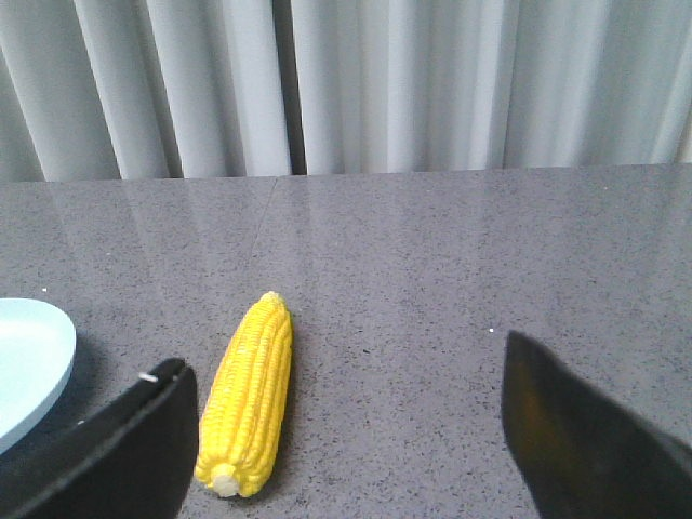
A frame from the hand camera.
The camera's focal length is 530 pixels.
from the fingertips to the corn, what's the x, y, z offset in mm? axes are x forward, y right, z down.
(209, -62, 64)

